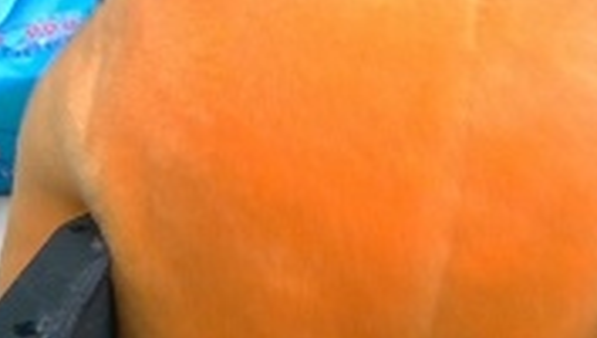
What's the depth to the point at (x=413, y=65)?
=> 7.3 centimeters
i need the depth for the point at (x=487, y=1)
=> 7.6 centimeters
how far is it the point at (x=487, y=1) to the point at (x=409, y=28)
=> 0.9 centimeters
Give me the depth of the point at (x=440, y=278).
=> 7.1 centimeters
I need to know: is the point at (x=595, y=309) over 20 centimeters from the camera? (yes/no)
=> no
